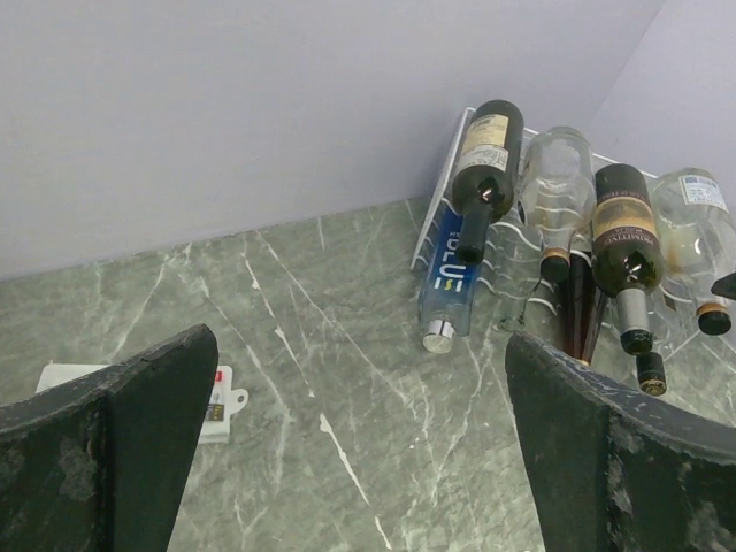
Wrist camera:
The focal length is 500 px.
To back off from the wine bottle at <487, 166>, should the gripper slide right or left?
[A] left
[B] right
A

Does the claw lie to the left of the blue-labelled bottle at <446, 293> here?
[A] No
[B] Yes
B

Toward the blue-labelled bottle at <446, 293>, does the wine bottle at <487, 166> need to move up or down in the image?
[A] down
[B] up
A

